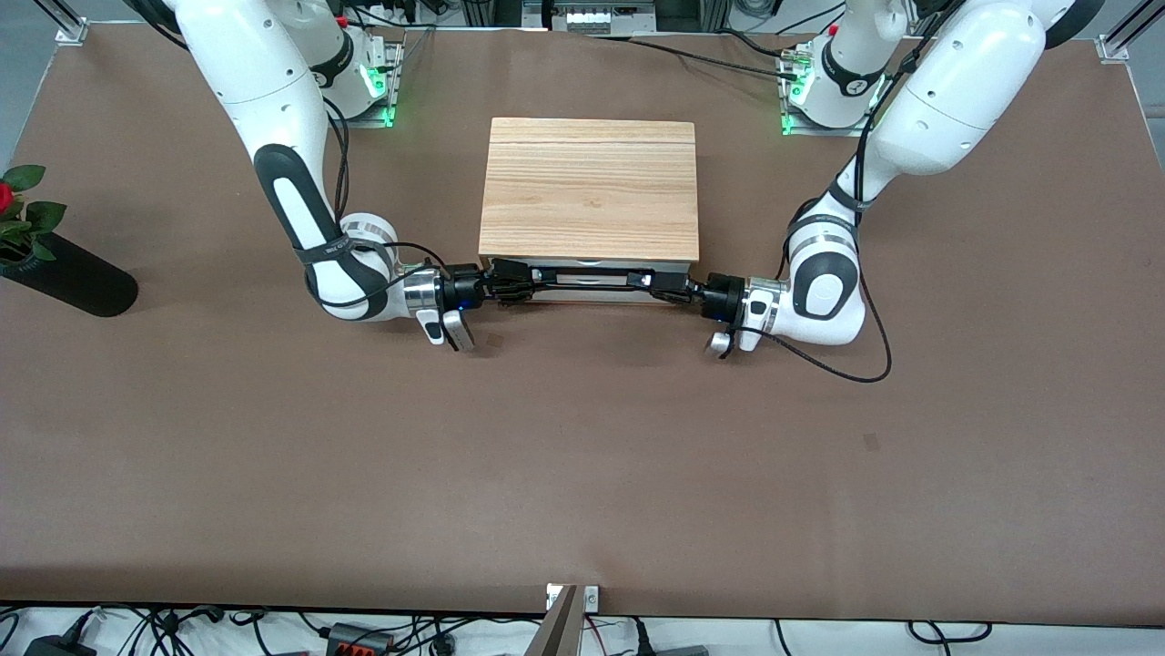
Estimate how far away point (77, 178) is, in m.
1.231
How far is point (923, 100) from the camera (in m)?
0.673
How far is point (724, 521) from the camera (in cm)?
100.5
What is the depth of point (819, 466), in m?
1.031
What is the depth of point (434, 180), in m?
1.225
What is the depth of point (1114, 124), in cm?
126.9
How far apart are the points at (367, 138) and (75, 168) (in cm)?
60.4
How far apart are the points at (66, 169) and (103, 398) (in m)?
0.525
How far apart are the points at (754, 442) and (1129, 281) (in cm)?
81.7
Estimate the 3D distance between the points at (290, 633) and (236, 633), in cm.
8.5
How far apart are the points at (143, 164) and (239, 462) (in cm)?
68.9
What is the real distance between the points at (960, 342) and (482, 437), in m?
0.902
